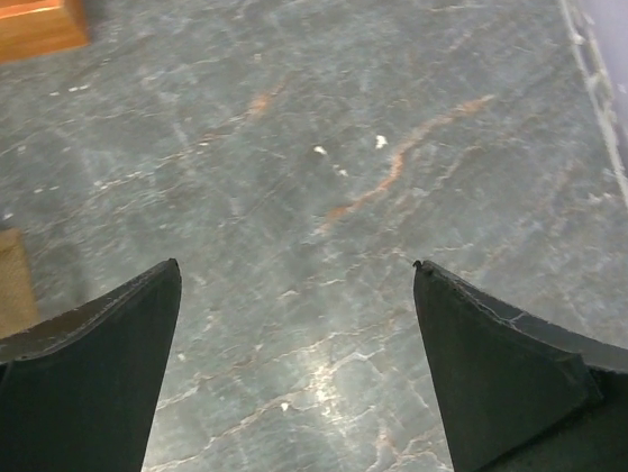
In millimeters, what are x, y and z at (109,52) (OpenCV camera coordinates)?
(-150, -135, 313)

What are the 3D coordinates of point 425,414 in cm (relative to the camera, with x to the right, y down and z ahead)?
(8.0, 12.8, 31.8)

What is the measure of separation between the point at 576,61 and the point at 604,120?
5.4 cm

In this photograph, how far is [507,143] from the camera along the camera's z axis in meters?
0.346

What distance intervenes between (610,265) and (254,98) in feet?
0.998

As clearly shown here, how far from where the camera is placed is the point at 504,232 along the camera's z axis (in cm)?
33.9

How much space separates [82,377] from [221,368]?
0.230 meters

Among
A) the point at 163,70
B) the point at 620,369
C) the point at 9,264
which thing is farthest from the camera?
the point at 163,70

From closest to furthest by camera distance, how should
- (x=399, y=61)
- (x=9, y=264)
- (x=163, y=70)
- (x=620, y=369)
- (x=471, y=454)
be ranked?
(x=620, y=369)
(x=471, y=454)
(x=9, y=264)
(x=163, y=70)
(x=399, y=61)

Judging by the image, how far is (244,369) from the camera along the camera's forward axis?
0.305 m

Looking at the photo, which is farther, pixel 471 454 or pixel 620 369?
pixel 471 454

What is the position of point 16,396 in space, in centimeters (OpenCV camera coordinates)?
(-4.4, 2.4, 6.3)

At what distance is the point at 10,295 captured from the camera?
27.4 centimetres

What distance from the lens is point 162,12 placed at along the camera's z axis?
0.320 meters

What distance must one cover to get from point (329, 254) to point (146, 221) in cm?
13.2

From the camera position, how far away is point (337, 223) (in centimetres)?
32.3

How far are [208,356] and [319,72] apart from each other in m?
0.224

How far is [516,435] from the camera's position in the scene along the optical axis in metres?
0.083

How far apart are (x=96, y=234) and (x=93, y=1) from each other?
174mm

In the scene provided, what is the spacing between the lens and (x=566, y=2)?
364 millimetres

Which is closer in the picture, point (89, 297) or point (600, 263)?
point (89, 297)

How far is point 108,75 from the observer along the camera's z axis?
1.021 ft
